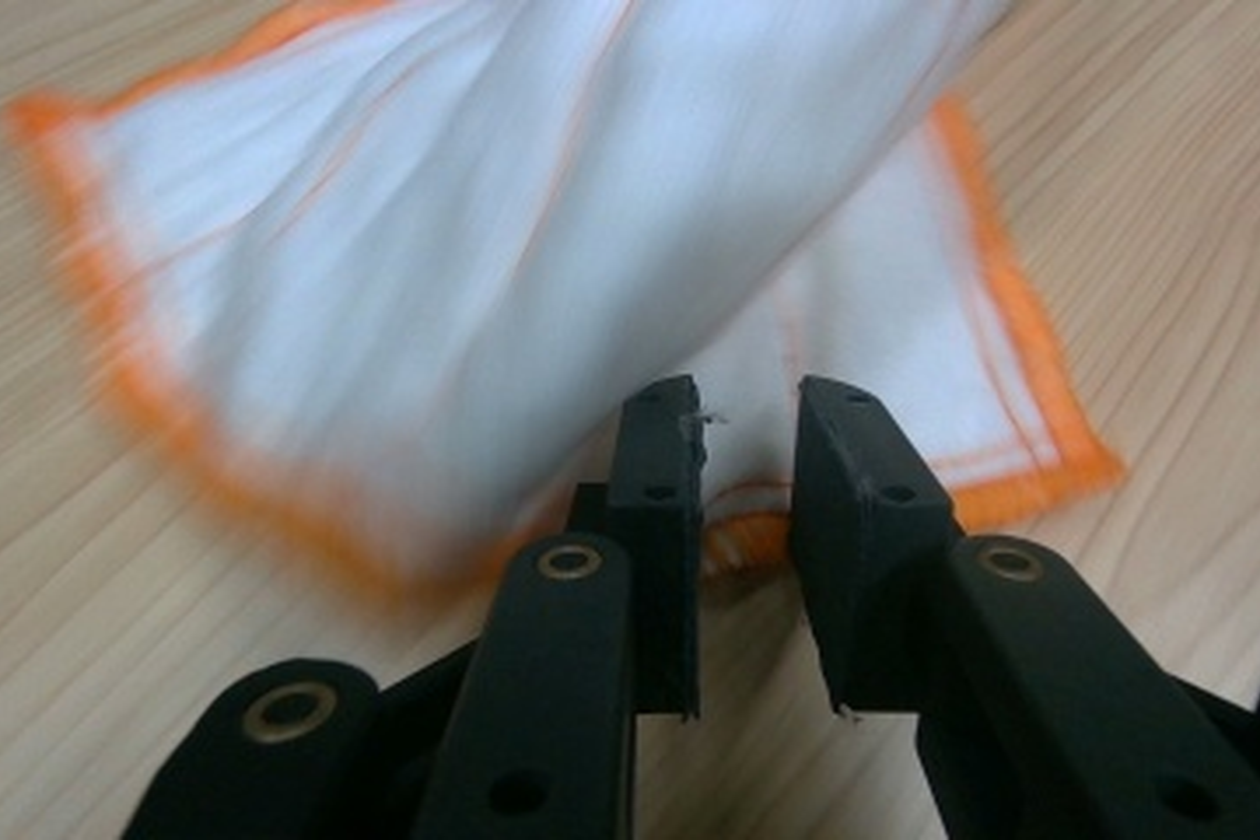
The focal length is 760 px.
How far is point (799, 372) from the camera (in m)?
0.106
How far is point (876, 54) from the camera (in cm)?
14.1
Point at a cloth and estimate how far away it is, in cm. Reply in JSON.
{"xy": [449, 215], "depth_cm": 13.7}
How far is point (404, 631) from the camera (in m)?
0.105
